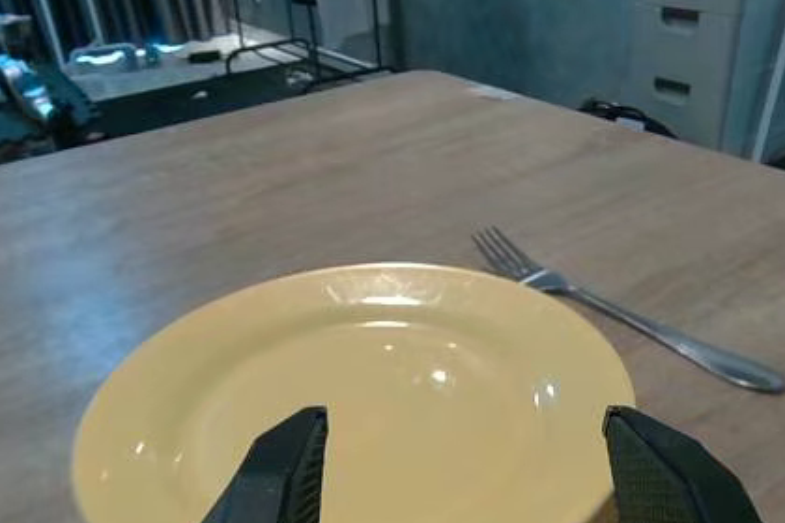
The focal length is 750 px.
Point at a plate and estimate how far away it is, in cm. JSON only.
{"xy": [466, 387], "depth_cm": 28.6}
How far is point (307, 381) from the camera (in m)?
0.297
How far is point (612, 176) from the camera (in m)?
0.482
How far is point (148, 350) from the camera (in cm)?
30.9
